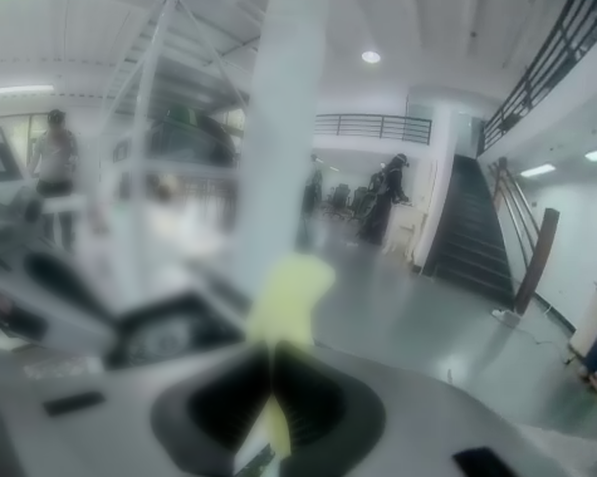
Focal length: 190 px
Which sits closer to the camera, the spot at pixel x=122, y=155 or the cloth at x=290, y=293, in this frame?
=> the cloth at x=290, y=293
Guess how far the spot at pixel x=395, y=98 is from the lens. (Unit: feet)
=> approx. 15.5 ft
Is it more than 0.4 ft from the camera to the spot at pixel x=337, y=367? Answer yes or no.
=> no
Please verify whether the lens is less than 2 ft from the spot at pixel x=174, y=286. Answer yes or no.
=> no
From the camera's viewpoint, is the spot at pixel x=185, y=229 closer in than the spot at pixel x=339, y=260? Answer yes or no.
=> yes
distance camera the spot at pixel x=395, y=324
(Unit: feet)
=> approx. 4.5 ft
